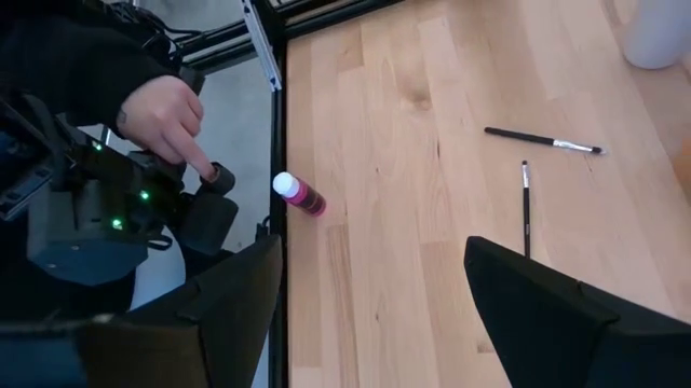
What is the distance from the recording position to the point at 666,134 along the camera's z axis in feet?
1.28

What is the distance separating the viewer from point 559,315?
66 mm

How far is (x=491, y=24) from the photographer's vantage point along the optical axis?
1.682ft

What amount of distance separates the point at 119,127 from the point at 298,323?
1.033ft

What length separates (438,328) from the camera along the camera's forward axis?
1.335 feet

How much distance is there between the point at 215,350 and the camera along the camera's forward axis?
6.4 centimetres

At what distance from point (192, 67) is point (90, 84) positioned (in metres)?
0.42

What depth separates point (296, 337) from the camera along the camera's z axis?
464 mm

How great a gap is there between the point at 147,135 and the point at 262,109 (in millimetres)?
371

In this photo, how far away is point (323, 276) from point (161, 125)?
0.28 metres

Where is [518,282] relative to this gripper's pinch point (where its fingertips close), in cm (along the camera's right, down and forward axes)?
(2.9, 0.2, -3.1)

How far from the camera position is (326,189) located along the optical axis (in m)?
0.52

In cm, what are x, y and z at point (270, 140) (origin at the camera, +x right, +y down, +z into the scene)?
(-13.3, -9.3, 63.6)

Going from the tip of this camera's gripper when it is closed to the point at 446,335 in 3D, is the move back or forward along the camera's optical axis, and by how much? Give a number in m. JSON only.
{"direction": "forward", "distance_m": 0.293}

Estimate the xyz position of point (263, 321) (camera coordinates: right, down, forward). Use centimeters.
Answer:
(-2.1, 3.3, 9.0)

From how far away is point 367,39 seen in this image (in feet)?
1.92

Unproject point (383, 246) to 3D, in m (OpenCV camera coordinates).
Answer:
(0.053, 0.072, 0.462)

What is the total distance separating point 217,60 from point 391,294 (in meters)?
0.56

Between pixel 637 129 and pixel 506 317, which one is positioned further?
pixel 637 129

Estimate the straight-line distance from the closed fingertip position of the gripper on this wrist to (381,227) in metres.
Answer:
0.36

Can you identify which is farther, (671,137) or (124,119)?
(671,137)

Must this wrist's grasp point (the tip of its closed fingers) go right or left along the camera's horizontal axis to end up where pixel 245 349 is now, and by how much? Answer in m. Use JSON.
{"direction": "left", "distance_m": 0.033}

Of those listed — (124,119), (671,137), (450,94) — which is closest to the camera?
(124,119)

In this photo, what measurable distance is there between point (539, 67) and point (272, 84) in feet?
1.37

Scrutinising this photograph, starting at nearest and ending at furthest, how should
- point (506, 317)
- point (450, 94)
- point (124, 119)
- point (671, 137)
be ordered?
point (506, 317)
point (124, 119)
point (671, 137)
point (450, 94)

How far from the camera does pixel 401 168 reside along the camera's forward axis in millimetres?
489
